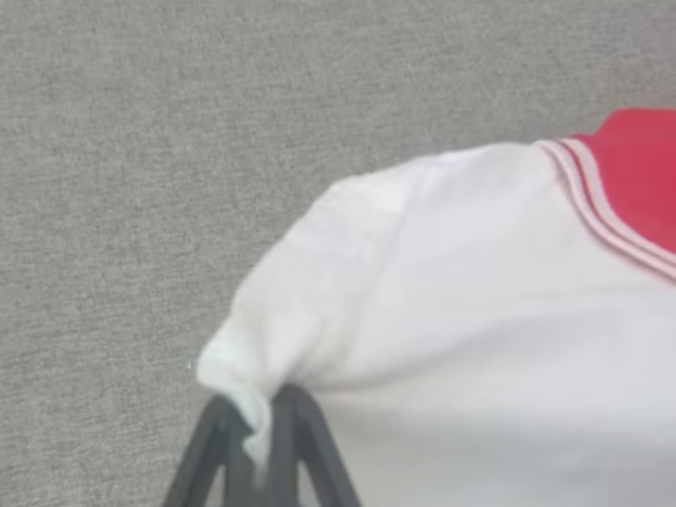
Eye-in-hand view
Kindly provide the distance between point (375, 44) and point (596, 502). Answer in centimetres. 19.6
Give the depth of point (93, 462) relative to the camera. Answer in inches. 7.8
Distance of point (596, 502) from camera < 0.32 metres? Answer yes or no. Yes.
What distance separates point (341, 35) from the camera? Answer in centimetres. 29.8
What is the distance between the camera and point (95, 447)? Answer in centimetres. 20.1
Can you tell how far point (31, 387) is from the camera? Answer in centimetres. 20.8
